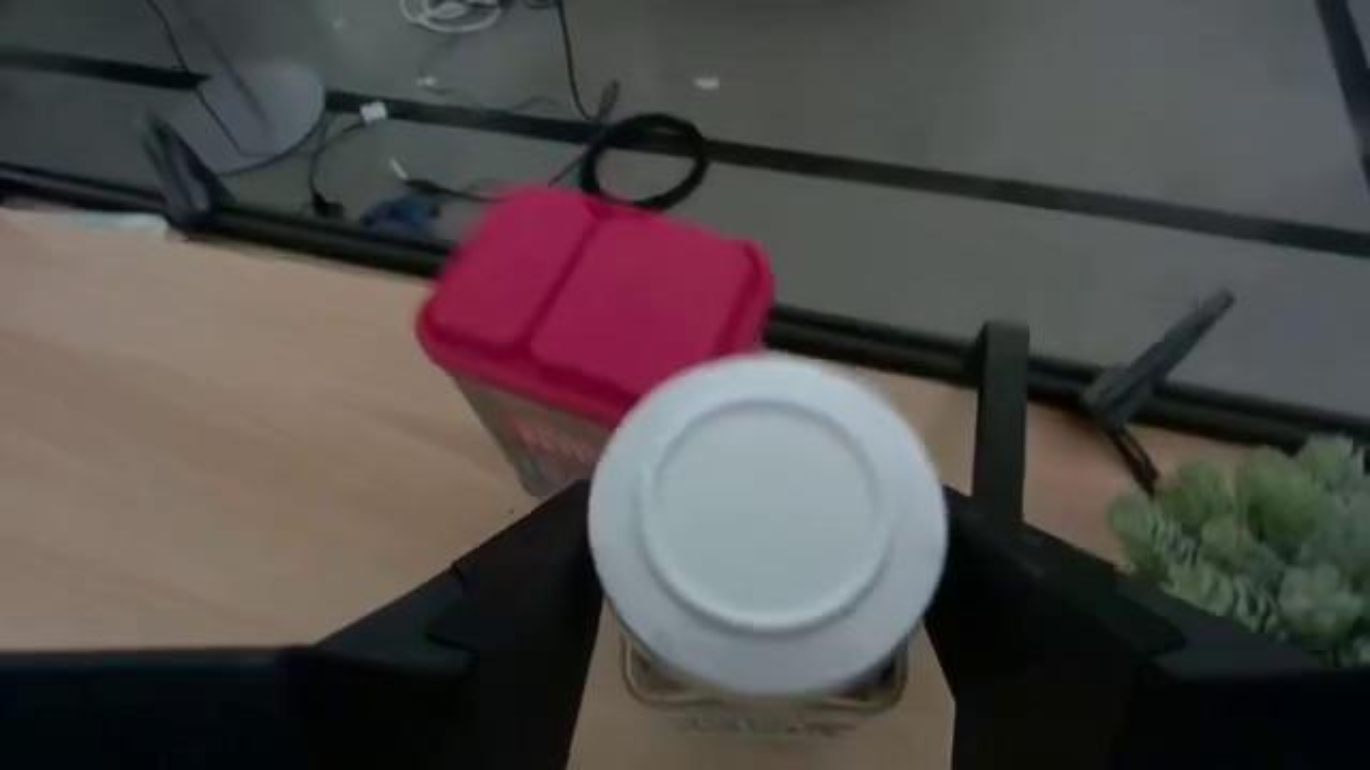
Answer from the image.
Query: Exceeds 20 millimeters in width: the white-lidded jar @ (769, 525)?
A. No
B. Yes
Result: B
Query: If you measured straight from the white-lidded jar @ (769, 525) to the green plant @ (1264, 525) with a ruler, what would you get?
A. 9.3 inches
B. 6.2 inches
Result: A
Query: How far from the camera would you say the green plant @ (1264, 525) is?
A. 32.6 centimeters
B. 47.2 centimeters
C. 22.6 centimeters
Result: C
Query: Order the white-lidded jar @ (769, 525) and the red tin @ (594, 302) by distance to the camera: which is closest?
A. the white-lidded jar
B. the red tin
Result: A
